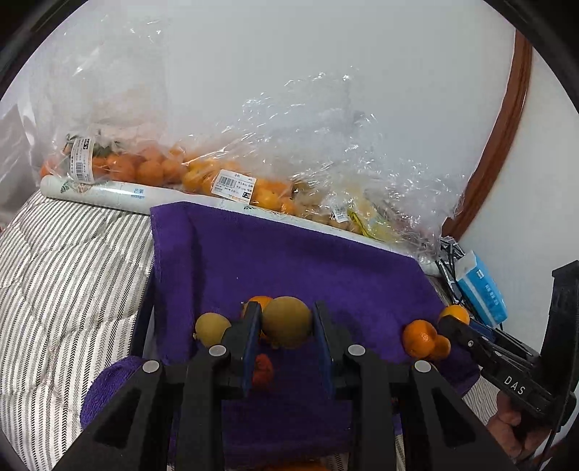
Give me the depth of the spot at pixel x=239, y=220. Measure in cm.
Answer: Approx. 21.7 cm.
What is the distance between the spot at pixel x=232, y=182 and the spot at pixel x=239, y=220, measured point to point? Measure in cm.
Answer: Approx. 9.0 cm.
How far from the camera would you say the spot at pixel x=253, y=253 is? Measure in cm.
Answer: Approx. 22.3 cm.
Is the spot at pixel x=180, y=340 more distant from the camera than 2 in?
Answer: Yep.
